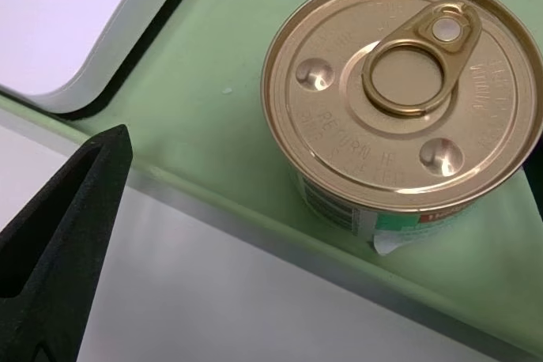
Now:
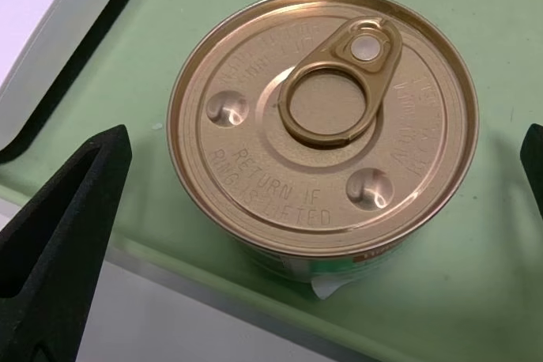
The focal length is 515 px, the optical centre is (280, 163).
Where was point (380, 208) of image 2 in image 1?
[449, 174]
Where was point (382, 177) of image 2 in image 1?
[452, 147]
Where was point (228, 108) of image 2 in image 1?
[315, 74]
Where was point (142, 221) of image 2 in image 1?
[214, 172]
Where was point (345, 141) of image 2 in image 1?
[421, 113]
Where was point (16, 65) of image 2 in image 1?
[108, 29]
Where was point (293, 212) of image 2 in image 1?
[370, 168]
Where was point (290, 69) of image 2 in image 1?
[375, 43]
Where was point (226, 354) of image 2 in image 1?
[289, 299]
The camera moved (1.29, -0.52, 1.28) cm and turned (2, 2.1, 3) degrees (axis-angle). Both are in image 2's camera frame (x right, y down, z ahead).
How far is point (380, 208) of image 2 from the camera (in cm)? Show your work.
In image 1: (449, 174)
Lens distortion: small
With the camera's turn undone = (449, 174) rotated by (-2, -2.1, -3) degrees = (429, 183)
Parallax in x = 429 − 380 = 49 px
Pixels from centre = 429 − 280 = 149 px
Depth = (focal length × move right − pixels from centre × move ahead) / parallax = (515 × 1.29 − 149 × 1.28) / 49 = (664.35 − 190.72) / 49 = 473.63 / 49 = 9.7 cm
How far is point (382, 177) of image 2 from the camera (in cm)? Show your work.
In image 1: (452, 147)
Lens distortion: small
With the camera's turn undone = (452, 147) rotated by (-2, -2.1, -3) degrees = (431, 157)
Parallax in x = 431 − 382 = 49 px
Pixels from centre = 431 − 280 = 151 px
Depth = (focal length × move right − pixels from centre × move ahead) / parallax = (515 × 1.29 − 151 × 1.28) / 49 = (664.35 − 193.28) / 49 = 471.07 / 49 = 9.6 cm
